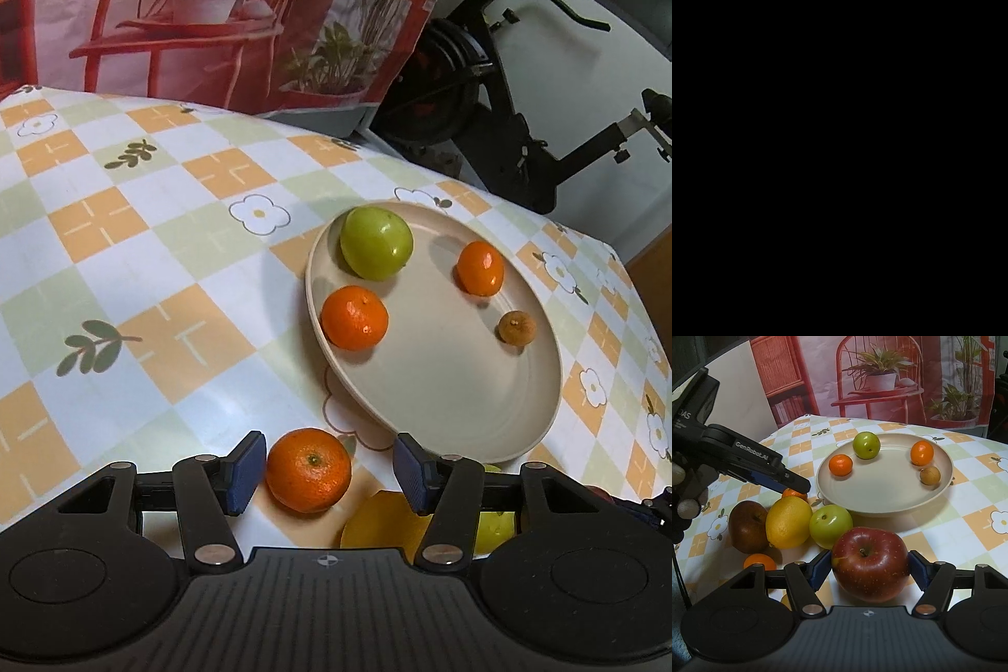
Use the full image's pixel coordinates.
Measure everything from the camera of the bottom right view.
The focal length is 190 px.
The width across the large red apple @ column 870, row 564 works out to 50 mm.
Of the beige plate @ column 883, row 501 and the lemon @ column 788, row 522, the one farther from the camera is the beige plate.
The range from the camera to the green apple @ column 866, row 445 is 299 mm.
